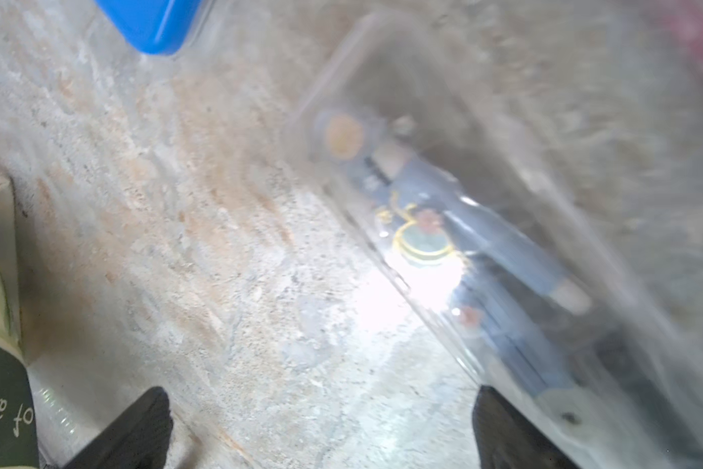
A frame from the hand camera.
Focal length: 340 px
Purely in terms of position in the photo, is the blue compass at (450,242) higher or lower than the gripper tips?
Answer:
The blue compass at (450,242) is higher in the photo.
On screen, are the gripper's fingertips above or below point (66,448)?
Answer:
The gripper's fingertips appear above point (66,448) in the frame.
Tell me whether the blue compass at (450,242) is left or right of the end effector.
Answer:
Right for the blue compass at (450,242).
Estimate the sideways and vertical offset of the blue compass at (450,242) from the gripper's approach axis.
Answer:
Move the gripper 3.8 centimetres right and 3.5 centimetres up.
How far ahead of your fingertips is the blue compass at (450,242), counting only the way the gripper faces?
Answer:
Still 2.2 centimetres.
